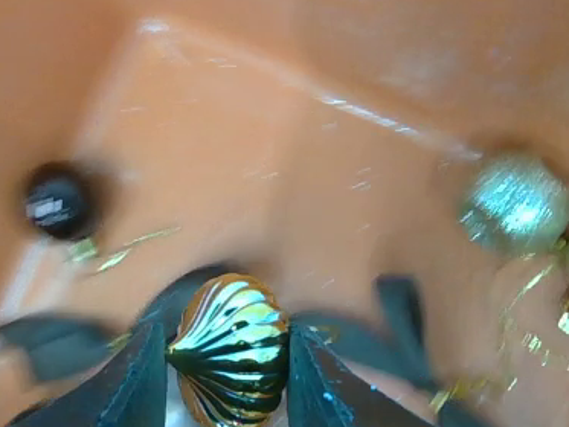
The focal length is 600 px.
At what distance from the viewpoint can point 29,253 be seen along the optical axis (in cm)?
28.0

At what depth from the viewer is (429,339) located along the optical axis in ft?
0.77

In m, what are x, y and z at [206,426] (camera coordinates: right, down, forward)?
(-0.018, 0.051, 0.137)

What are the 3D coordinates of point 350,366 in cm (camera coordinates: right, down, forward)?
(2.6, 6.1, 23.7)

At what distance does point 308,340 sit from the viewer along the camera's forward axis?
12.7cm

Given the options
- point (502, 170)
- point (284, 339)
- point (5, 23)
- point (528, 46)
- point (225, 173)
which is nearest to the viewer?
point (284, 339)

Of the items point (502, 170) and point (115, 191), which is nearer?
point (502, 170)

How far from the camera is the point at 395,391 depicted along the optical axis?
0.760ft

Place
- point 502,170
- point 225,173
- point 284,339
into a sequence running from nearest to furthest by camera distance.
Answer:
point 284,339, point 502,170, point 225,173

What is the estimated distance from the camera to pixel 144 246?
0.27 metres

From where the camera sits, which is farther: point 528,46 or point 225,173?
point 225,173

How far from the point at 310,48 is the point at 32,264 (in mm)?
164

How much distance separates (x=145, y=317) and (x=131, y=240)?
0.128 ft

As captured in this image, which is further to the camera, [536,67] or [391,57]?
[391,57]

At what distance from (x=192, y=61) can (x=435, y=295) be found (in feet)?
0.48

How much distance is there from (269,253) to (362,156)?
0.06 m

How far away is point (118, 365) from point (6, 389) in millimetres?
213

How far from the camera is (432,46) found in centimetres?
19.5

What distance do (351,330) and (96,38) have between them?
0.17m

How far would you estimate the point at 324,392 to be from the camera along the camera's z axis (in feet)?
0.32

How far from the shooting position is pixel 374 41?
210mm

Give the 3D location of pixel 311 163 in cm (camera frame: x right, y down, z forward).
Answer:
(1.1, -2.0, 25.5)

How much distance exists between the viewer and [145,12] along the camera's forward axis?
0.27m
